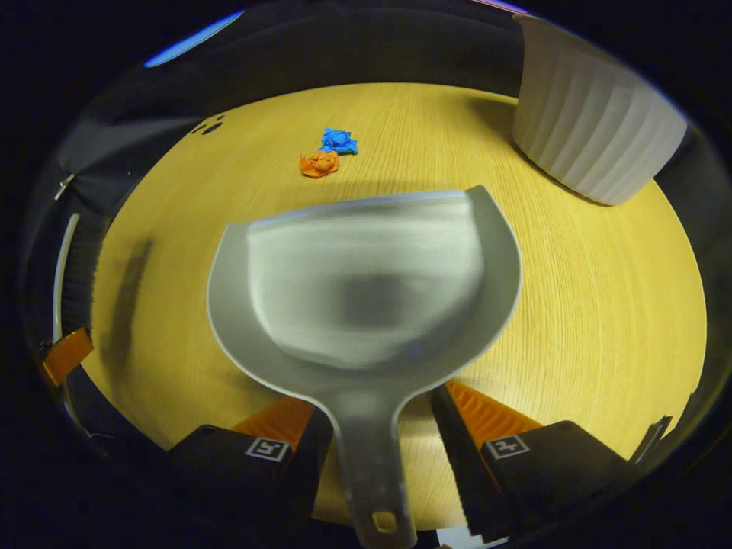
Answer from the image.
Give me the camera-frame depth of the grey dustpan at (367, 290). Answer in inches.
6.7 inches or so.

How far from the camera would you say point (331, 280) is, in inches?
I'd estimate 6.9 inches.

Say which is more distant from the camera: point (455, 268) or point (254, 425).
Point (455, 268) lies farther out.

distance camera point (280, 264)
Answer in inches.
Point (280, 264) sits about 7.3 inches away.

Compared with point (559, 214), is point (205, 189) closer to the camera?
No.

